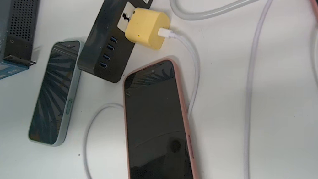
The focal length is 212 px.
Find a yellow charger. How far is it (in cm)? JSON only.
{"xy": [146, 27], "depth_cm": 25.4}
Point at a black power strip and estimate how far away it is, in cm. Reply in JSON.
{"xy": [120, 16], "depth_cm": 25.8}
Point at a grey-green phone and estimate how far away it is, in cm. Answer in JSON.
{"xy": [55, 92], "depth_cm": 31.8}
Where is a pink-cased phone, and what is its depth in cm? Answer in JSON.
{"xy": [161, 140], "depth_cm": 22.1}
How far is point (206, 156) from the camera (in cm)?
21.0
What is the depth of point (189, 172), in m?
0.200
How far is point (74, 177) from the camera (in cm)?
27.1
